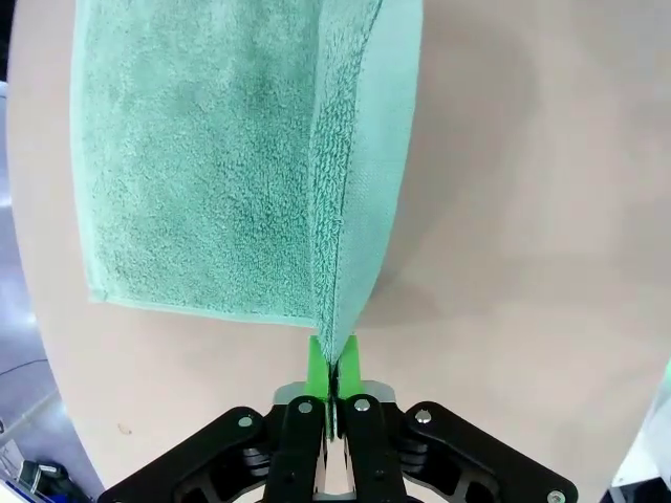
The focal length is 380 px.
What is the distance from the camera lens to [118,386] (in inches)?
12.35

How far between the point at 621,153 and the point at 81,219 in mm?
397

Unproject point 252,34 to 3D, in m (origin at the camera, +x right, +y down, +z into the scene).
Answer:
(-0.050, -0.138, 0.202)

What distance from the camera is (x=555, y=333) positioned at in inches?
8.74

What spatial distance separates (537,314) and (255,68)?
0.236 m

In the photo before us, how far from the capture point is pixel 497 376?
238mm

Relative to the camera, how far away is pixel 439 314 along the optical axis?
0.766 feet

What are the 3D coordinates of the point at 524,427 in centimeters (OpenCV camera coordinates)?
(14.6, 12.9, 24.6)

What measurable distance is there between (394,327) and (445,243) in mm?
64

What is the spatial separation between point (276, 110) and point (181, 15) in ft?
0.333

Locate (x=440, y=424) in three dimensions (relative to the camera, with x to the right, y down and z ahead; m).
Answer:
(0.029, 0.046, 0.095)

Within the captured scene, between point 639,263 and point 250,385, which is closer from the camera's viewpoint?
point 639,263

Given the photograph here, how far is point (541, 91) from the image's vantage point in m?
0.183

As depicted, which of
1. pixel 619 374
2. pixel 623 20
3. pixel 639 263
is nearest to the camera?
pixel 623 20

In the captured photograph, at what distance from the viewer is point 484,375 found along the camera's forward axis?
24.0 cm

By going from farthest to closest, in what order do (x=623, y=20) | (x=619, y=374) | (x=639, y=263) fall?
1. (x=619, y=374)
2. (x=639, y=263)
3. (x=623, y=20)

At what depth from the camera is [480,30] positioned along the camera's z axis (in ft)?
0.589

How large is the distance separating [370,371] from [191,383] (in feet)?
0.495

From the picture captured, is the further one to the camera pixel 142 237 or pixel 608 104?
pixel 142 237

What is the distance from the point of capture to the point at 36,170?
26.4cm

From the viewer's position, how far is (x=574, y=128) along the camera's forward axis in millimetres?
185

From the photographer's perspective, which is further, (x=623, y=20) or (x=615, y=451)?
(x=615, y=451)

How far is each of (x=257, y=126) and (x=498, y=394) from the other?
9.55 inches
